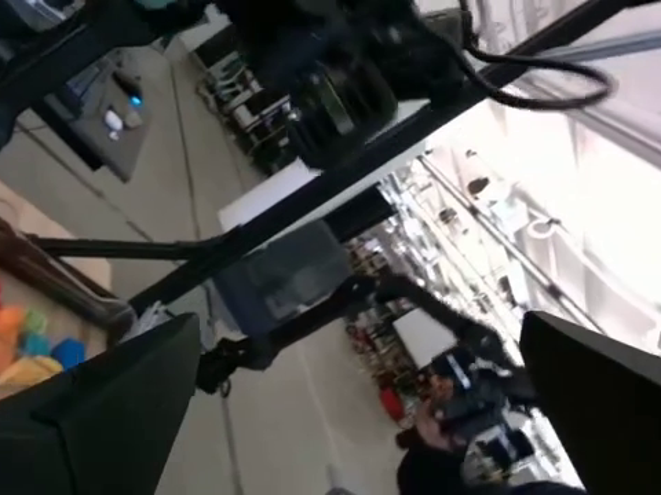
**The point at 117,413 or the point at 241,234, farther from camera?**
point at 241,234

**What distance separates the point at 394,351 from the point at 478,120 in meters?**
2.80

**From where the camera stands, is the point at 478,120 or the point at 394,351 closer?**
point at 478,120

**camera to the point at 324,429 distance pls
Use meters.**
3.83

